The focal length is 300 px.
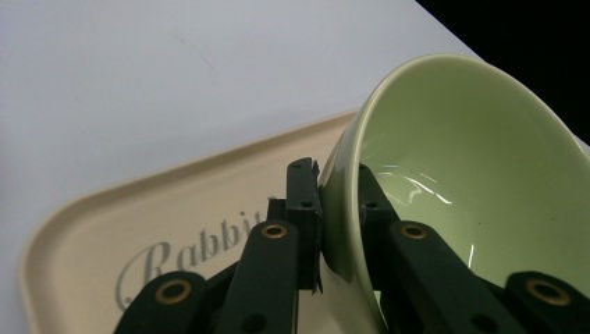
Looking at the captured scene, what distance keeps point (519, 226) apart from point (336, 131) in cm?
15.8

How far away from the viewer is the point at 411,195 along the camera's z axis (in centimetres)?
14.7

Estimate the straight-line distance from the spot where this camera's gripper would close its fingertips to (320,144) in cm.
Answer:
13.4

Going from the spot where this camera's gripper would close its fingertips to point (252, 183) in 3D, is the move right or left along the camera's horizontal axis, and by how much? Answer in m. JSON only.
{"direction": "left", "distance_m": 0.038}

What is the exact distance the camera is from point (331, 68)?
0.318 m

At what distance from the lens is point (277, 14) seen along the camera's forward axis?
1.130 ft

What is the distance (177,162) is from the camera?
0.645ft

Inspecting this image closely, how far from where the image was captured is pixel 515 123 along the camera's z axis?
110mm

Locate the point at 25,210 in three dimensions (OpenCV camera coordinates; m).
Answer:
(-0.137, 0.022, 0.153)

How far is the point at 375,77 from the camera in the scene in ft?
1.103

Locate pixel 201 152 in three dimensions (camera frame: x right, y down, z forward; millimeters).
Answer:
(-65, -10, 207)

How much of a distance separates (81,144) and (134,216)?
0.198 feet

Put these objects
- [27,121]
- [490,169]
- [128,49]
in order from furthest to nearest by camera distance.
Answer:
[128,49]
[27,121]
[490,169]

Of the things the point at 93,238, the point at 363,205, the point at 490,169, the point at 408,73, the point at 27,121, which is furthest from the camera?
the point at 27,121

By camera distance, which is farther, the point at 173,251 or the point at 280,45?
the point at 280,45

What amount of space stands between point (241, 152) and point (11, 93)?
145mm

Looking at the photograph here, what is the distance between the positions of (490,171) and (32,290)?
207 mm

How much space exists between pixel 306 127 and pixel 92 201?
0.149 metres

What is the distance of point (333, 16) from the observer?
388 millimetres

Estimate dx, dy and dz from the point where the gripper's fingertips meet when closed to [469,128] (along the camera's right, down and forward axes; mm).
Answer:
(61, -23, 9)

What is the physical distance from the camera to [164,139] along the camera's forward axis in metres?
0.203

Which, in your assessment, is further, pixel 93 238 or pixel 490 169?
pixel 93 238

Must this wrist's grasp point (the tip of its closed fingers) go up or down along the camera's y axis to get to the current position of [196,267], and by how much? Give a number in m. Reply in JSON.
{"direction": "down", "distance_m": 0.047}

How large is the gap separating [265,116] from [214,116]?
4.0cm

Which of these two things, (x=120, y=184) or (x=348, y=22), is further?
(x=348, y=22)

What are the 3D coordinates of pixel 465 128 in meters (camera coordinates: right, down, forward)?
(0.070, -0.016, 0.123)

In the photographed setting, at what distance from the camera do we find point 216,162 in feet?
0.646
